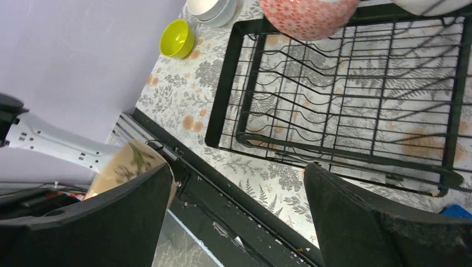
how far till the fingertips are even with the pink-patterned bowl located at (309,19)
155 mm or so.
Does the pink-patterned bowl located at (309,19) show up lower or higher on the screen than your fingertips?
The pink-patterned bowl located at (309,19) is higher in the photo.
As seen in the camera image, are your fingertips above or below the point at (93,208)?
The fingertips appear above the point at (93,208) in the camera image.
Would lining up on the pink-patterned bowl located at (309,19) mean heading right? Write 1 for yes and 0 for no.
1
